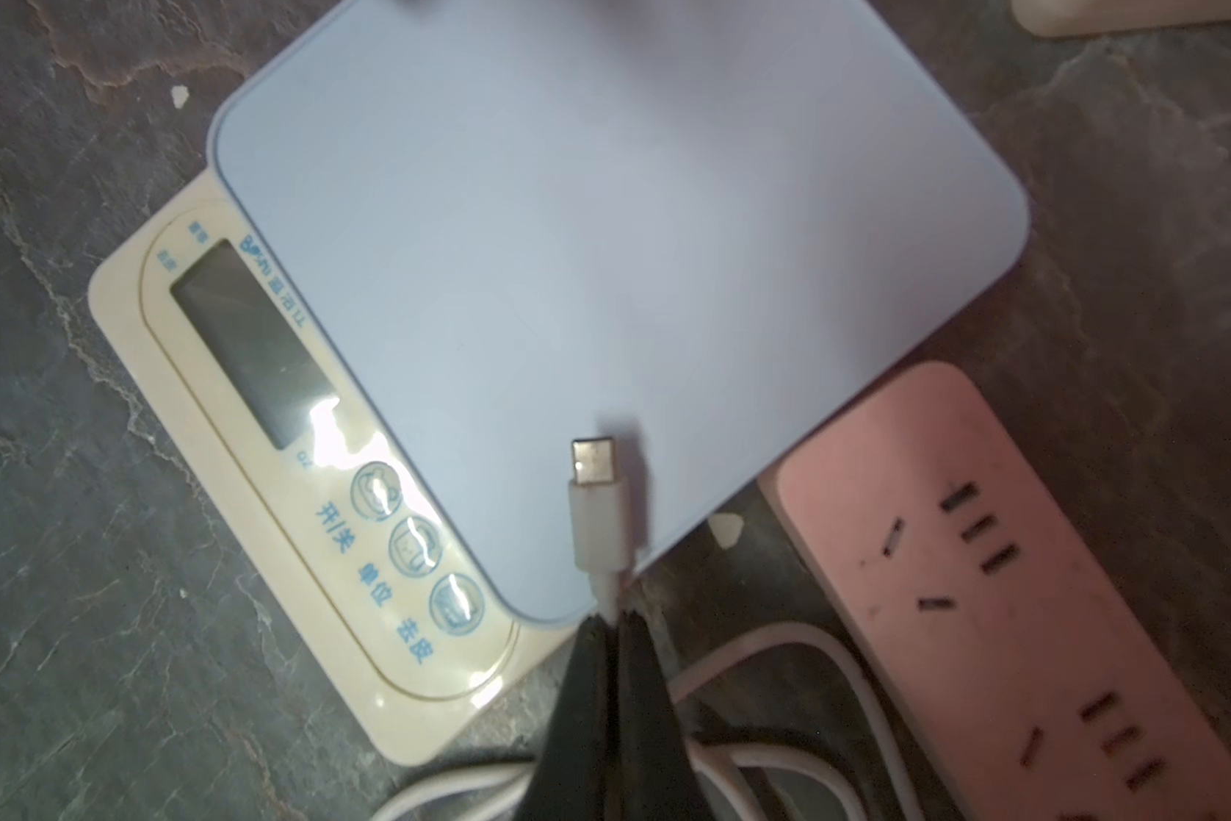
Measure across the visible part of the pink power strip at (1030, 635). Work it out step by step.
Real size: about 4.6 cm
Opposite edges: (905, 722), (1110, 581)
Size in the image = sqrt((1110 - 905)^2 + (722 - 581)^2) = 249 px
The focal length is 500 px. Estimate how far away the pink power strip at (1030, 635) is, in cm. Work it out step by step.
Depth = focal length * real size / size in the image = 500 * 4.6 / 249 = 9.2 cm
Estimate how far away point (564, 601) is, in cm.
9.4
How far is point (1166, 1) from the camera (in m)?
0.118
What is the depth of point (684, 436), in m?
0.094
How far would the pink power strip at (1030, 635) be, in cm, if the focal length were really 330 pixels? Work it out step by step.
Depth = focal length * real size / size in the image = 330 * 4.6 / 249 = 6.1 cm
